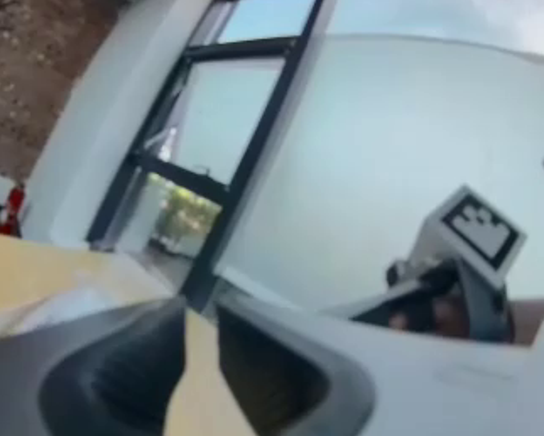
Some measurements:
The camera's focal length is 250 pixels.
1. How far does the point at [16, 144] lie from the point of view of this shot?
57.5 in
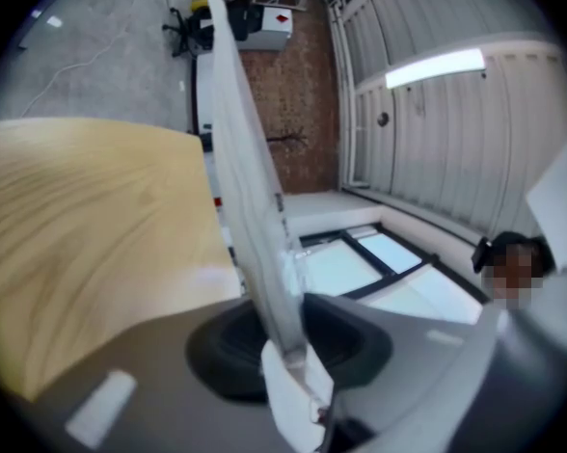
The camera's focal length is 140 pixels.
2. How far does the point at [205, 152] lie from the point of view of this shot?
78.7 in
